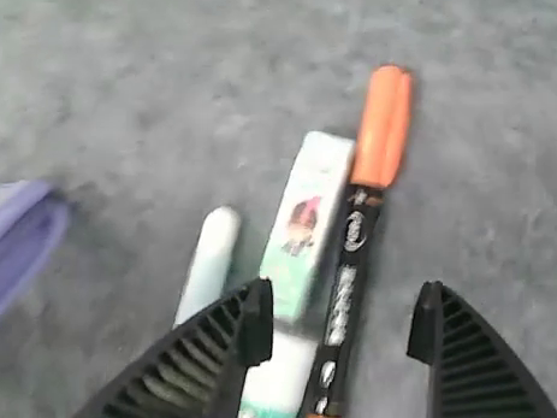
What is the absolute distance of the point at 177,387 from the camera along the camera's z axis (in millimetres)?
98

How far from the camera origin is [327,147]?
0.177 m

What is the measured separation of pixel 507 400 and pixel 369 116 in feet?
0.352

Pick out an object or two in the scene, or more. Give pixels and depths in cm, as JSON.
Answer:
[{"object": "orange marker", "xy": [378, 148], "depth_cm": 17.5}]

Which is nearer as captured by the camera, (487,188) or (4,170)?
(487,188)

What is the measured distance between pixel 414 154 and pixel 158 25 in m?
0.114

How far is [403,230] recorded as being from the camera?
181mm

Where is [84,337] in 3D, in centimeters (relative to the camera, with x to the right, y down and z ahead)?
(-7.5, 5.0, 21.5)

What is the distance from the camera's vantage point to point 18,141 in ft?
0.768

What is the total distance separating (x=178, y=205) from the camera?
20.8 centimetres

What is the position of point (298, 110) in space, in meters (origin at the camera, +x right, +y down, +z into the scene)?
(0.007, -0.036, 0.198)

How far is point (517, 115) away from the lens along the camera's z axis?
0.571 feet

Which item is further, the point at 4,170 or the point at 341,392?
the point at 4,170

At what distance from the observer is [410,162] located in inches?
7.20

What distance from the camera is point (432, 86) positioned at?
18.3cm

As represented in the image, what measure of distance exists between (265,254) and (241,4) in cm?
9.8

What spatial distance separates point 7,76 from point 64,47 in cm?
3.0

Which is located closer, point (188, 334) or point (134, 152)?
point (188, 334)
